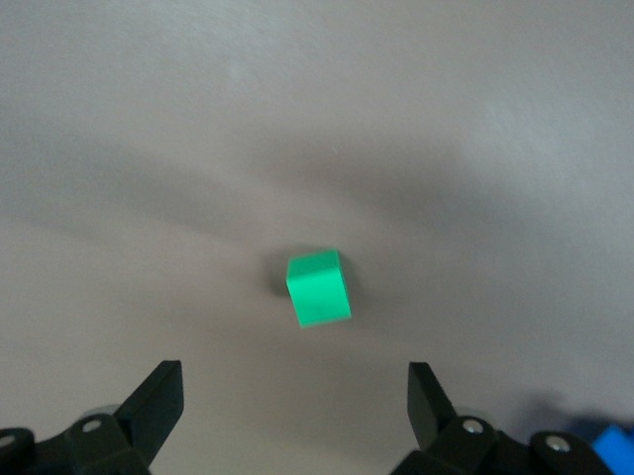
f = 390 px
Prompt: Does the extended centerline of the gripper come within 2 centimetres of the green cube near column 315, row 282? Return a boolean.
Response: false

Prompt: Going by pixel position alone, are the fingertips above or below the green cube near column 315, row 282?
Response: below

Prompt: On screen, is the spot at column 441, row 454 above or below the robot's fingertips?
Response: below

